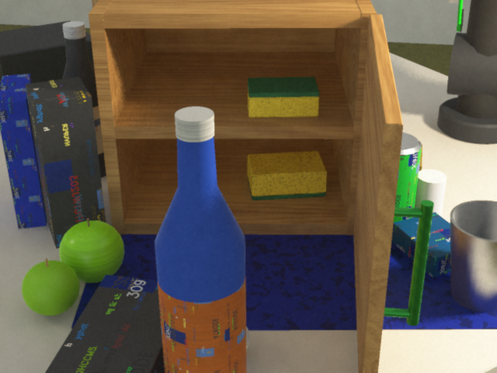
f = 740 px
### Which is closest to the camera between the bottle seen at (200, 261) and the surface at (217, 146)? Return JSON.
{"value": "bottle seen at (200, 261)"}

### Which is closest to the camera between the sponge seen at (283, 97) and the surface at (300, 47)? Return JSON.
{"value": "sponge seen at (283, 97)"}

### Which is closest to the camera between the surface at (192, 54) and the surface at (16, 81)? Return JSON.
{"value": "surface at (16, 81)"}

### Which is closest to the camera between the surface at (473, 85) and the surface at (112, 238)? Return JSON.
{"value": "surface at (112, 238)"}

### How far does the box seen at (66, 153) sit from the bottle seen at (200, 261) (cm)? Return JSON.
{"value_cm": 37.2}

